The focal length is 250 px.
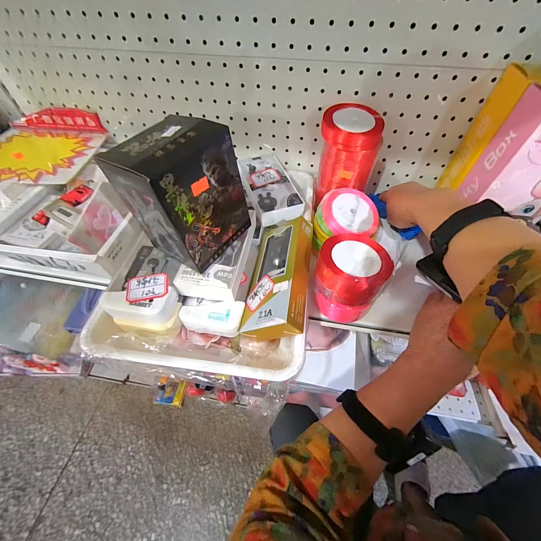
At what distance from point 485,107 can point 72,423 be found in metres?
1.47

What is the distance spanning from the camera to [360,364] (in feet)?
1.88

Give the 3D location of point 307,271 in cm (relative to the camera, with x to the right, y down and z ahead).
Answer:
(4.9, 0.1, 33.3)

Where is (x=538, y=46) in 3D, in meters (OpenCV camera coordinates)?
(0.325, -0.272, 0.307)

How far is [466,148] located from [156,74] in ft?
1.64

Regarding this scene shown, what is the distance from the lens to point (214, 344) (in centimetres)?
32.8

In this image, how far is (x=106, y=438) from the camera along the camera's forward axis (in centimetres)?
95.7

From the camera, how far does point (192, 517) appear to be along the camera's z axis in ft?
2.73

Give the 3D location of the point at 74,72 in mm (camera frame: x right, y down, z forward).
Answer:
(-326, -331, 422)

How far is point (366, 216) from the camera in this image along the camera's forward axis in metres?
0.37

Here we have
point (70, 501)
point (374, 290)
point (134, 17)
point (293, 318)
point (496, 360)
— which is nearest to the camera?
point (496, 360)

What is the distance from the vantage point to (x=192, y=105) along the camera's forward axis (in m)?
0.43

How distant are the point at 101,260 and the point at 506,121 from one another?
1.809 feet

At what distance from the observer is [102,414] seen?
99.6 centimetres

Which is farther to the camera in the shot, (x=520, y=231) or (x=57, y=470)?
(x=57, y=470)

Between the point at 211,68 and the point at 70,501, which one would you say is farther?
the point at 70,501

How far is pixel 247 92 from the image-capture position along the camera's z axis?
1.322ft

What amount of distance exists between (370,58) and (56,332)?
89.6 cm

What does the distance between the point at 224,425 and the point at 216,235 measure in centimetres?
93.6

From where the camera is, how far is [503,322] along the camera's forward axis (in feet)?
0.61

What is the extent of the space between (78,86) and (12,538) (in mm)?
1302

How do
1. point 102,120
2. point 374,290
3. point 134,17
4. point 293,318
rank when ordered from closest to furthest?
point 293,318
point 374,290
point 134,17
point 102,120

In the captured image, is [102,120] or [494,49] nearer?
[494,49]
